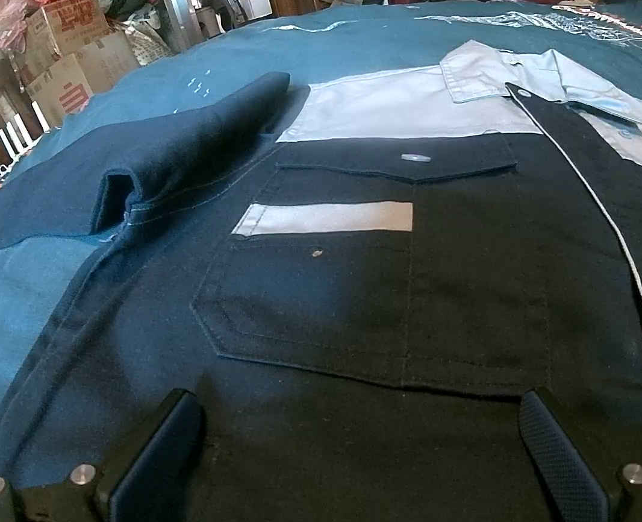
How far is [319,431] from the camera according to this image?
0.090 meters

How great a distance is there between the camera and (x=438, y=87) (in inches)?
10.71

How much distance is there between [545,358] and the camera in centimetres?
9.2

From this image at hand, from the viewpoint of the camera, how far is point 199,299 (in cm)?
13.3

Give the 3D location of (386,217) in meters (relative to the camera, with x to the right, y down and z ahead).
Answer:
(0.026, -0.018, 0.150)

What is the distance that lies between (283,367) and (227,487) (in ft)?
0.129

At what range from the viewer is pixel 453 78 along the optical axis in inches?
10.83

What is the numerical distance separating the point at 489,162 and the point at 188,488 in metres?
0.187

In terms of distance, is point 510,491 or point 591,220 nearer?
point 510,491

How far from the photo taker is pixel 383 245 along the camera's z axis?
13.7 centimetres

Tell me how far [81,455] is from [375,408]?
95 mm

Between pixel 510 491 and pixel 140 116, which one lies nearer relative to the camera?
pixel 510 491

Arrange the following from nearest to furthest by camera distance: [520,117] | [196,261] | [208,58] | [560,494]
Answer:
[560,494] < [196,261] < [520,117] < [208,58]

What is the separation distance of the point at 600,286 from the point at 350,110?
0.714ft

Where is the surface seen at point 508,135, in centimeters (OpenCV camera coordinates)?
(10.9, -7.7, 19.4)

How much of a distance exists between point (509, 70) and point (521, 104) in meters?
0.089

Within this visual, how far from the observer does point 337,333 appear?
112 millimetres

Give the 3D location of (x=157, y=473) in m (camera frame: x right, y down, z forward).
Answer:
(-0.040, 0.048, 0.072)

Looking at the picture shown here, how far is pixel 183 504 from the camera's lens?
0.077m

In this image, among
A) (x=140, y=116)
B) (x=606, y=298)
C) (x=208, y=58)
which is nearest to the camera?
(x=606, y=298)

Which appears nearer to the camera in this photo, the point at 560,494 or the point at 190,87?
the point at 560,494

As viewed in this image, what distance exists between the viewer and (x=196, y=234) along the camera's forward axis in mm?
165

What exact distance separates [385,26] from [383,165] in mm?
506
